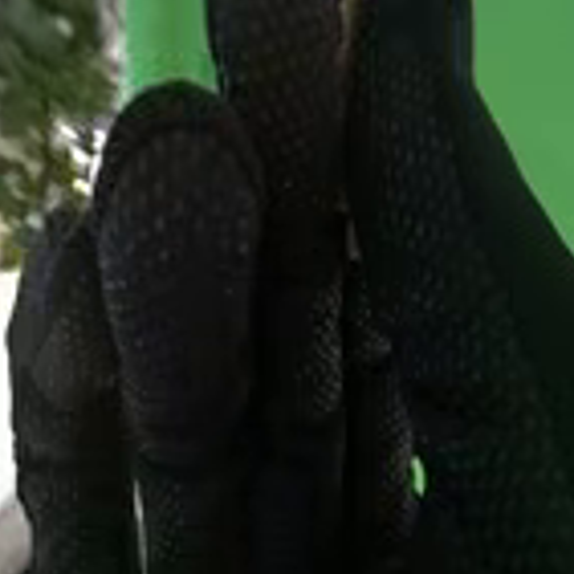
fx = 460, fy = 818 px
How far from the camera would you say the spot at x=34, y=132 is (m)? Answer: Roughly 2.672 metres.
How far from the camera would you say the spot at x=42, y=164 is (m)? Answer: Roughly 2.742 metres.
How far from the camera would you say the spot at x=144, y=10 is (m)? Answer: Roughly 1.246 metres.
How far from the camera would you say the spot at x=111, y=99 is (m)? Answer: Roughly 2.763 metres.
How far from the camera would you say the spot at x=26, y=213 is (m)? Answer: Roughly 2.748 metres.
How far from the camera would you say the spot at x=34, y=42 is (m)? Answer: Roughly 2.537 metres.
